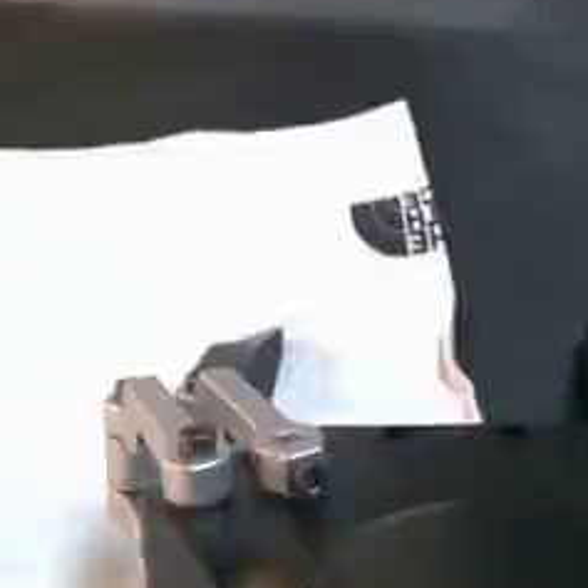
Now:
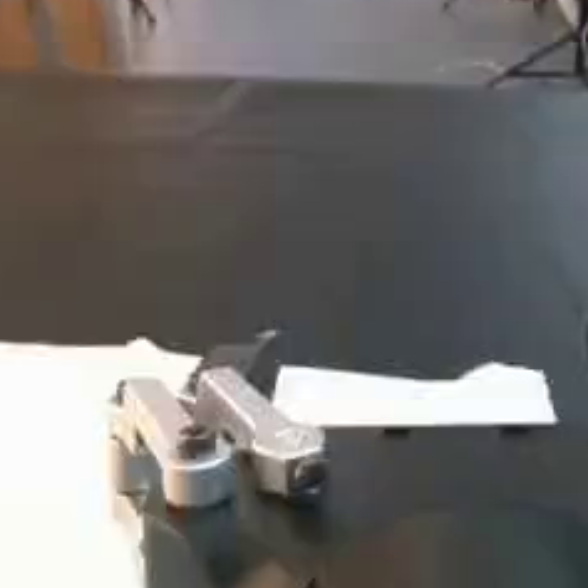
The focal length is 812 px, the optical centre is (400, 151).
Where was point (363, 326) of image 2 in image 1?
out of view
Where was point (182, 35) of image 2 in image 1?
out of view
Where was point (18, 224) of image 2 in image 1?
out of view
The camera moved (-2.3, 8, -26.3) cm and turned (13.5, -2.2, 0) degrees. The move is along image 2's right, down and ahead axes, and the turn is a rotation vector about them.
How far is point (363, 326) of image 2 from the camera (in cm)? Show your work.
In image 1: out of view, so can't triangulate
Depth ≈ 36.5 cm
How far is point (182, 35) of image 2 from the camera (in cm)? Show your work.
In image 1: out of view, so can't triangulate
Depth ≈ 326.7 cm
